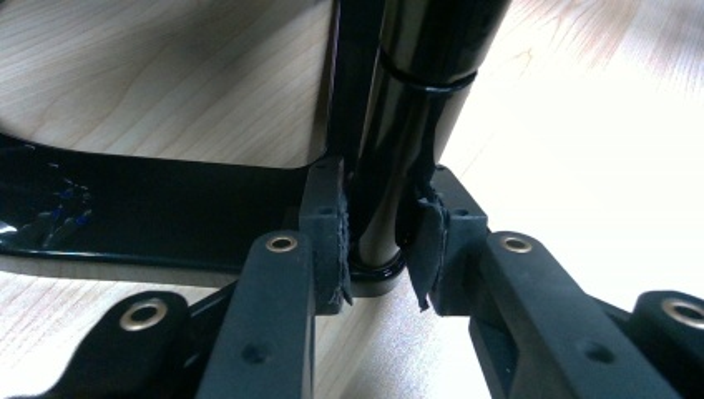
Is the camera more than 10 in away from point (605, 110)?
Nope
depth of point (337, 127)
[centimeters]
Around 14.4 cm.
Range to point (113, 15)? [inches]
Somewhere near 7.1 in.
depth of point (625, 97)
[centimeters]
18.6 cm.
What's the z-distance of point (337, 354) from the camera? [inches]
I'd estimate 4.1 in.
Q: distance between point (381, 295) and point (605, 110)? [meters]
That's roughly 0.156 m.
